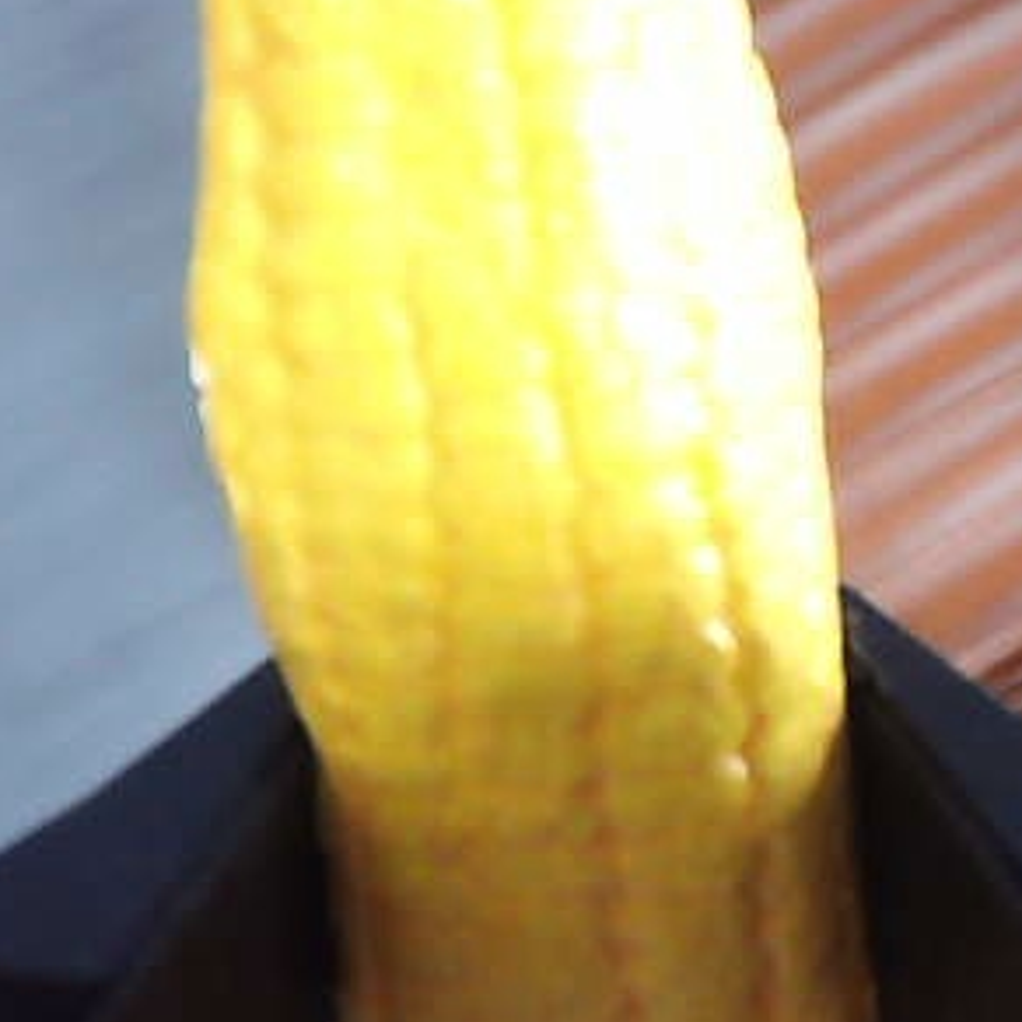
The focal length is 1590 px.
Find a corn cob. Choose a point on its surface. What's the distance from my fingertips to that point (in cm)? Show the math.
Where the fingertips would meet: pixel (598, 645), depth ≈ 13.3 cm
Corn cob: pixel (505, 432), depth ≈ 9.3 cm
Forward = object depth − fingertip depth = 9.3 − 13.3 = -4.0 cm
Right of the fingertips ≈ -0.5 cm
Down from the fingertips ≈ -2.1 cm
Distance = √(forward² + right² + down²) = √((-4.0)² + (-0.5)² + (-2.1)²) = 4.5 cm
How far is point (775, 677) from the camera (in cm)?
10.0
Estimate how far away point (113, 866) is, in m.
0.085
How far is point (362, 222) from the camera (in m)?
0.093
